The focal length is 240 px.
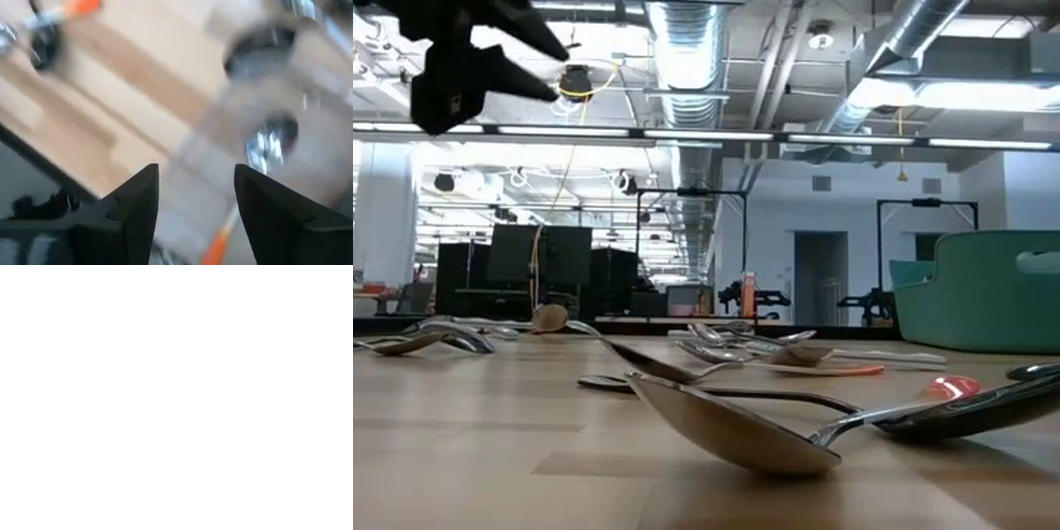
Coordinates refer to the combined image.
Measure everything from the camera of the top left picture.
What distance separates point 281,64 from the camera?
9.22 inches

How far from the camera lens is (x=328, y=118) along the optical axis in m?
0.234

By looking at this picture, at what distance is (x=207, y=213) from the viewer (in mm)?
267

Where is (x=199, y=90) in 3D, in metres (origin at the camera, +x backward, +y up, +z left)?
(-0.252, 0.044, -0.024)

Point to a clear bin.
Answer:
(289, 148)

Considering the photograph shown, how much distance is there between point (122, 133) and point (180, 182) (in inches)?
3.39

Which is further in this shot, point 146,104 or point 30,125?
point 30,125

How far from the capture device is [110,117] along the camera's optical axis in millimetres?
274

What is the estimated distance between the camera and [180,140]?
10.36 inches

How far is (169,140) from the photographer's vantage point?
265 mm

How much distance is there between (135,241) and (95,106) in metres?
0.232

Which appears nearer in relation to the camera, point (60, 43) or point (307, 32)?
point (307, 32)

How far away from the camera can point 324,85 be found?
23.0cm

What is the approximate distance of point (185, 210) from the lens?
272 mm

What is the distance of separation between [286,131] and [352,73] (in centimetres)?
8.0

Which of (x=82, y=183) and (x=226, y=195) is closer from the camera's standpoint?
(x=226, y=195)

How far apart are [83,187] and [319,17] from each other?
314mm

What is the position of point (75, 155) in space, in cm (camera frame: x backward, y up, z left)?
(-28.9, -2.7, 12.4)
